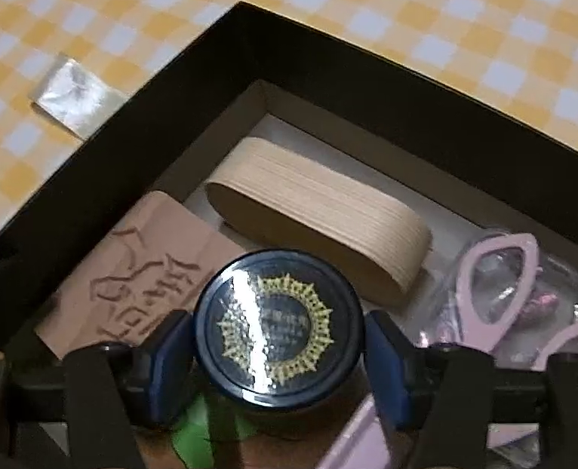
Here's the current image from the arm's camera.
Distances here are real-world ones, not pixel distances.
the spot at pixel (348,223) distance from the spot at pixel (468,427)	113 millimeters
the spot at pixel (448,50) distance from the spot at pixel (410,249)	130 millimeters
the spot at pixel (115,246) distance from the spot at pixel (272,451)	92 millimeters
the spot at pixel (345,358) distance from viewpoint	125 millimeters
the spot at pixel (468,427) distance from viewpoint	70 millimeters
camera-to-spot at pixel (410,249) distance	181 millimeters
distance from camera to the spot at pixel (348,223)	180 millimeters
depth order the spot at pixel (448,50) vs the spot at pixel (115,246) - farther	the spot at pixel (448,50)
